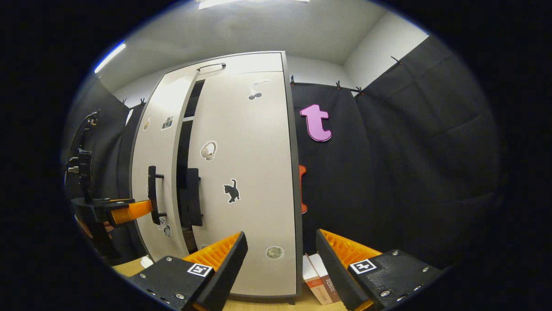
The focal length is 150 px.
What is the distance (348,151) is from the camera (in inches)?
31.87

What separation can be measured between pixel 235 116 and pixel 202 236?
343 millimetres

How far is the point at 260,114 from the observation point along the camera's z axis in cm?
34.5

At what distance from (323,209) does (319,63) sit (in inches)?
78.60

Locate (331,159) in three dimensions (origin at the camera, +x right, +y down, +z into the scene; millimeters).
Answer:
(317, 26, 805)

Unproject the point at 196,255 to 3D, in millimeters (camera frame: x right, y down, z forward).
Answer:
(-65, 90, 78)

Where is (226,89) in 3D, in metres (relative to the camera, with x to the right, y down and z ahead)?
(-0.141, -0.217, 0.368)

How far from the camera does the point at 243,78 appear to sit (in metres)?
0.380

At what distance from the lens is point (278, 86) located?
37.1 centimetres

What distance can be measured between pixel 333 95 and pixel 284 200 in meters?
0.967

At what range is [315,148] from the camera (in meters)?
0.827

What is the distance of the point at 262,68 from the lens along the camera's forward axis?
0.401 meters

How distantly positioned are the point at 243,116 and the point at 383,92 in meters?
0.876

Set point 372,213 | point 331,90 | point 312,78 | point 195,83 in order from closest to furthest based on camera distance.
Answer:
point 195,83 → point 372,213 → point 331,90 → point 312,78

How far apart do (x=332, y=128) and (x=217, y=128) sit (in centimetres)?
73.1

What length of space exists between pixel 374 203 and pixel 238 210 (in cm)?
81.1

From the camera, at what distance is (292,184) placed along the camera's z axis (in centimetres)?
30.8

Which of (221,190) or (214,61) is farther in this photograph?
(214,61)

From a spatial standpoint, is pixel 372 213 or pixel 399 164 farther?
pixel 372 213

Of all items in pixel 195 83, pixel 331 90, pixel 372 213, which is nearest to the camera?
pixel 195 83

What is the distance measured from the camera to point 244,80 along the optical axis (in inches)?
14.83

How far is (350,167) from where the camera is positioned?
2.565 ft

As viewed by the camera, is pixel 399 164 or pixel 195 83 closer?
pixel 195 83
